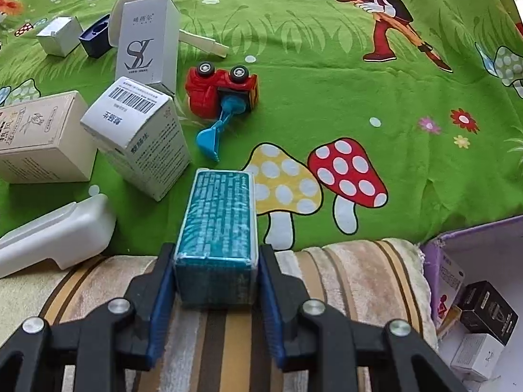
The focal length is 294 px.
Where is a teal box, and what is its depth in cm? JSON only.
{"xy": [219, 226], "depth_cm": 11.6}
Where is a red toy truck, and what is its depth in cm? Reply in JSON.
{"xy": [220, 87], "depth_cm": 20.3}
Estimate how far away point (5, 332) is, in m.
0.097
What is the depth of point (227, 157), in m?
0.209
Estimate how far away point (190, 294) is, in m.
0.108
